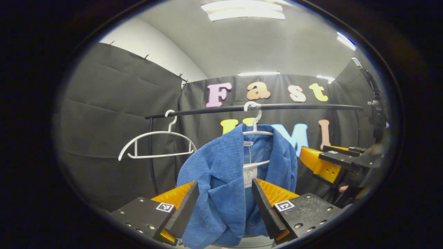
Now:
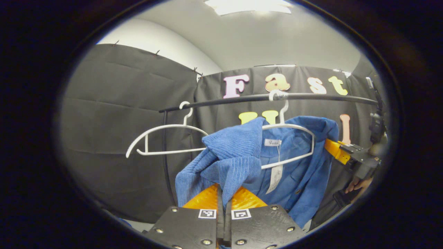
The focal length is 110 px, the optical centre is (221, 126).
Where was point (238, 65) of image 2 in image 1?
[223, 72]
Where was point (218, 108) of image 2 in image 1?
[201, 115]
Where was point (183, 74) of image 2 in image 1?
[169, 80]
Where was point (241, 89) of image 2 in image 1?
[223, 97]
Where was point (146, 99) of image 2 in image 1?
[132, 104]
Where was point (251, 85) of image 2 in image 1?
[233, 93]
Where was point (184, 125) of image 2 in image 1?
[169, 131]
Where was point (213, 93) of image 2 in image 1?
[196, 100]
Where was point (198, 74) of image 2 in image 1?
[183, 81]
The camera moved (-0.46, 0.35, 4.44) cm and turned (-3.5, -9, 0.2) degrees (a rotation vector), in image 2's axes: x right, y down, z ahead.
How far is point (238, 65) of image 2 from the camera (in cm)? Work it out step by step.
In image 1: (223, 72)
Lens distortion: too large to triangulate
Estimated depth ≈ 263.4 cm
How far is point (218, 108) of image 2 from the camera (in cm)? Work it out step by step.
In image 1: (201, 115)
Lens distortion: small
Corrected for the turn = (201, 115) rotated by (3.5, 9, -0.2) degrees = (218, 108)
Parallax in x = 218 - 218 = 0 px, too small to triangulate
Estimated depth ≈ 109.3 cm
